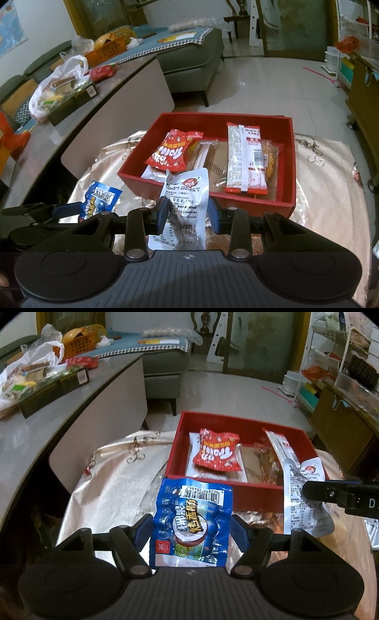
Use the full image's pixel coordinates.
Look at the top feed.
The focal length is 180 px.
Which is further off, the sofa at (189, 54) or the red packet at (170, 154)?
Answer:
the sofa
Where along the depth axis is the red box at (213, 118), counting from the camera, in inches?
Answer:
13.6in
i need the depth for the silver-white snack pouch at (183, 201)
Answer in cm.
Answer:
14.1cm
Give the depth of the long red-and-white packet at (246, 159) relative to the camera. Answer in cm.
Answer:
25.0cm
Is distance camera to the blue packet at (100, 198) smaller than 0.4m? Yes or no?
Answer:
yes
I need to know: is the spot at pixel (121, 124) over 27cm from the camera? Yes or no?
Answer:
yes
